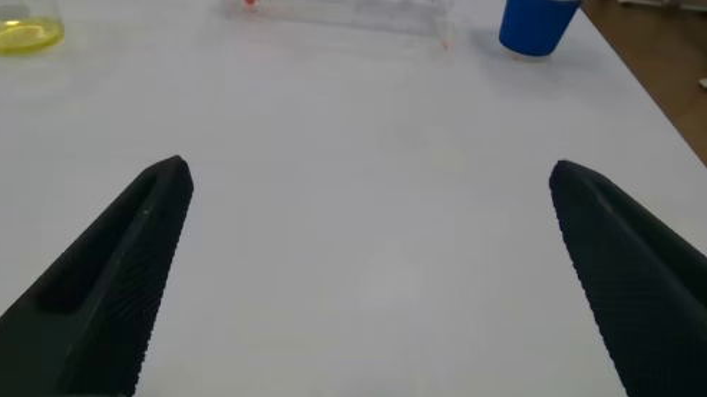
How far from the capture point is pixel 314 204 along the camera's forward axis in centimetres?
31.1

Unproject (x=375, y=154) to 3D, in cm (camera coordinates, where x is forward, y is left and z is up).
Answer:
(35.5, -1.6, 3.4)

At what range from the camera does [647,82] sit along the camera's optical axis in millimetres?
2070

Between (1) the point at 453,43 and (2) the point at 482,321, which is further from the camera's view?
(1) the point at 453,43

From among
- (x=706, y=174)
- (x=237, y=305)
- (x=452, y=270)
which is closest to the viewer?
(x=237, y=305)

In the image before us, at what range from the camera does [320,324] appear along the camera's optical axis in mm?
249

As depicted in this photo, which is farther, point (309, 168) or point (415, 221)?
point (309, 168)

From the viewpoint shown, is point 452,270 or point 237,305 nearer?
point 237,305

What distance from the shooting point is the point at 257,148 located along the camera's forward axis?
0.345m

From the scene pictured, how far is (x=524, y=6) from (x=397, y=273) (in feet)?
1.063

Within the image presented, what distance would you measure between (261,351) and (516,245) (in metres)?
0.174

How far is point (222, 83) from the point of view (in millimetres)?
401

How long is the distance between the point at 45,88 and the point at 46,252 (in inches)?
7.15

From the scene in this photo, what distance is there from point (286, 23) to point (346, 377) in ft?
1.274

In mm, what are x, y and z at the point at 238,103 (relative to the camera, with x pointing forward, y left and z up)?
(383, 96, 79)

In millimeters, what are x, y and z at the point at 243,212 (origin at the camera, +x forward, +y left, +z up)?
(298, 71, -9)

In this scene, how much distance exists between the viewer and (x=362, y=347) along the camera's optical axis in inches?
9.55

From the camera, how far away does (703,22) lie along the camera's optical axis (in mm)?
2683

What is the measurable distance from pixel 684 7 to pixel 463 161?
10.630 feet

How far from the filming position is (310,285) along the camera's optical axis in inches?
10.43

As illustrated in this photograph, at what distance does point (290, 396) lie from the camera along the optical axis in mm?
221

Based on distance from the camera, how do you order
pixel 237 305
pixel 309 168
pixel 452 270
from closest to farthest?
pixel 237 305 → pixel 452 270 → pixel 309 168

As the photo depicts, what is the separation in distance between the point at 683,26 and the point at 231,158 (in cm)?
309.2
